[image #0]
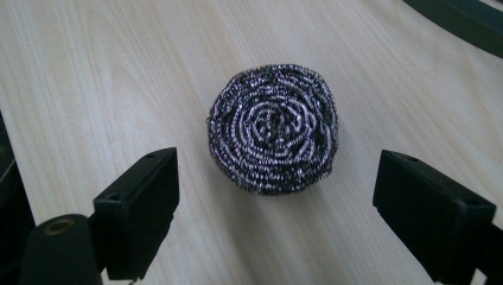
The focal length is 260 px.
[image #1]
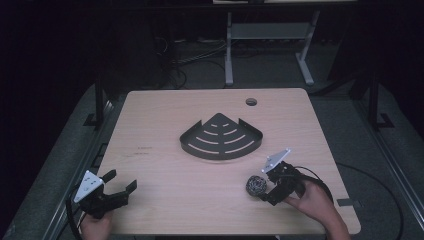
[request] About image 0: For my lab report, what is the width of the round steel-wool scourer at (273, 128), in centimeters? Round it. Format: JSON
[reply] {"estimate_cm": 5}
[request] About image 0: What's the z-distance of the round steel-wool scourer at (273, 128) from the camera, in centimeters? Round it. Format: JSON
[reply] {"estimate_cm": 11}
